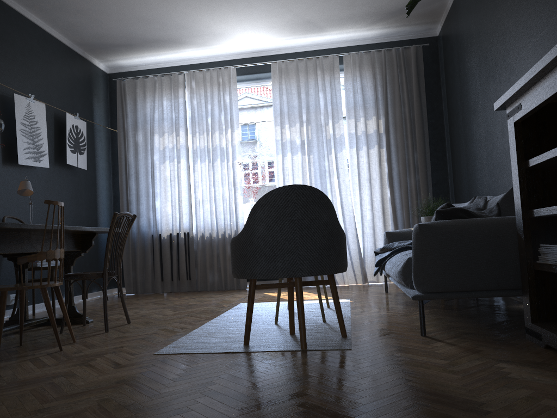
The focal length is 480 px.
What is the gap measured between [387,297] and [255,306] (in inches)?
46.0

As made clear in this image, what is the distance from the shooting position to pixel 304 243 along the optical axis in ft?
7.83

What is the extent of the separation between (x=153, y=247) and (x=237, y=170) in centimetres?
146

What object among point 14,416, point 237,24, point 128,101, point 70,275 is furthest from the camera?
point 128,101

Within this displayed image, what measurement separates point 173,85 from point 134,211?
5.53 feet

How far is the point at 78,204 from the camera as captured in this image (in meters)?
5.58

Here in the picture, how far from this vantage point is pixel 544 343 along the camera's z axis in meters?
2.10

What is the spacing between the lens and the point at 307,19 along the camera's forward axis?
17.6 feet

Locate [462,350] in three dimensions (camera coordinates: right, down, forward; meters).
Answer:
(0.82, 0.60, 2.16)

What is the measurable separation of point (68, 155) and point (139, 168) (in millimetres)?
1087

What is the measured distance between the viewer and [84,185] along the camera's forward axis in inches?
226

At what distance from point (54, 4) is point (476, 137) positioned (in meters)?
4.27

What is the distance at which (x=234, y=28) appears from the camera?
18.0 ft

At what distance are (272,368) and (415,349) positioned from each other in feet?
2.28

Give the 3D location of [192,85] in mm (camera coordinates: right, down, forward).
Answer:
(-1089, -1660, 6091)

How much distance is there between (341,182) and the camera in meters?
5.73

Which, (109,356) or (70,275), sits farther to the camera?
(70,275)

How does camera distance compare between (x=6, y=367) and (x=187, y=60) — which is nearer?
(x=6, y=367)

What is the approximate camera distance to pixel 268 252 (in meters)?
2.40

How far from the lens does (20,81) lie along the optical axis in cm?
470

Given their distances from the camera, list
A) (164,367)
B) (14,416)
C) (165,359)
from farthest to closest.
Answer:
1. (165,359)
2. (164,367)
3. (14,416)

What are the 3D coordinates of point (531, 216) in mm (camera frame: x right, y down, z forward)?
(1177, -2, 2243)
